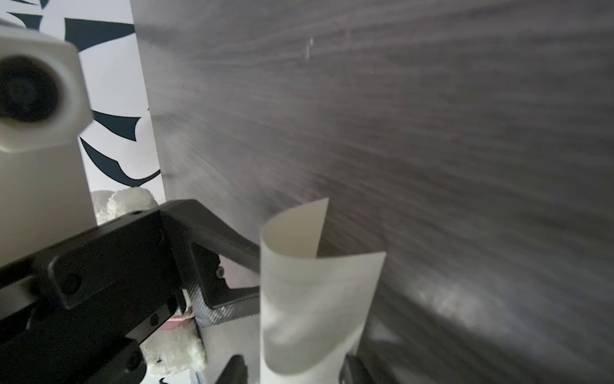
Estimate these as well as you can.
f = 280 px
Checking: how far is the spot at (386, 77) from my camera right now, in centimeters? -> Estimated at 6.7 cm.
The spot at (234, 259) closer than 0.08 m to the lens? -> no
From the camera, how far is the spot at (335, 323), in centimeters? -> Its depth is about 8.4 cm.
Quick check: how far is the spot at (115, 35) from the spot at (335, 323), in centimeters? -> The distance is about 59.6 cm.
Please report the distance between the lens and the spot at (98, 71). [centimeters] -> About 48.7 cm from the camera.
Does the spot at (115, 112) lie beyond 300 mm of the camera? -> yes
